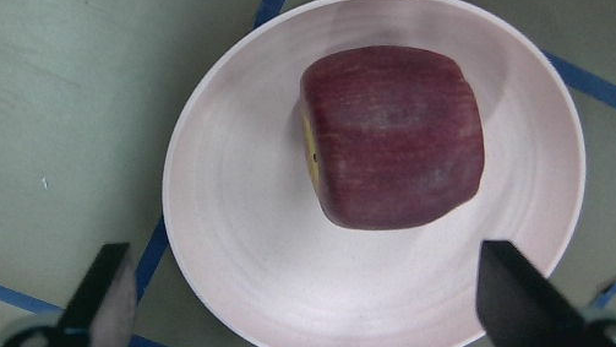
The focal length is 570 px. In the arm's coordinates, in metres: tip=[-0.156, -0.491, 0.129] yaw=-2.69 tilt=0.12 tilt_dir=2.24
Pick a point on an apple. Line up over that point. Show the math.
Apple: pixel (390, 112)
Going straight down, the gripper lands at: (284, 117)
Offset right in the picture ≈ 0.036 m
Offset up in the picture ≈ 0.022 m
Picture right, in the arm's axes = (cos(yaw), sin(yaw)) = (cos(-2.69), sin(-2.69)) = (-0.900, -0.436)
Picture up, in the arm's axes = (-sin(yaw), cos(yaw)) = (0.436, -0.900)
Move = offset right · picture right + offset up · picture up = 0.036 · (-0.900, -0.436) + 0.022 · (0.436, -0.900) = (-0.023, -0.035) m
Goal = tip + move = (-0.156, -0.491) + (-0.023, -0.035) = (-0.179, -0.526) m
Distance to move = √((-0.023)² + (-0.035)²) = 0.042 m
Already lined up (within 0.02 m)? 0.042 ≥ 0.02, so no
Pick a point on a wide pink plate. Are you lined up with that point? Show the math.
Wide pink plate: pixel (321, 293)
Going straight down, the gripper lands at: (284, 117)
Offset right in the picture ≈ 0.019 m
Offset up in the picture ≈ -0.100 m
Picture right, in the arm's axes = (cos(yaw), sin(yaw)) = (cos(-2.69), sin(-2.69)) = (-0.900, -0.436)
Picture up, in the arm's axes = (-sin(yaw), cos(yaw)) = (0.436, -0.900)
Move = offset right · picture right + offset up · picture up = 0.019 · (-0.900, -0.436) + (-0.100) · (0.436, -0.900) = (-0.061, 0.082) m
Goal = tip + move = (-0.156, -0.491) + (-0.061, 0.082) = (-0.217, -0.409) m
Distance to move = √((-0.061)² + 0.082²) = 0.102 m
Lined up (within 0.02 m)? 0.102 ≥ 0.02, so no
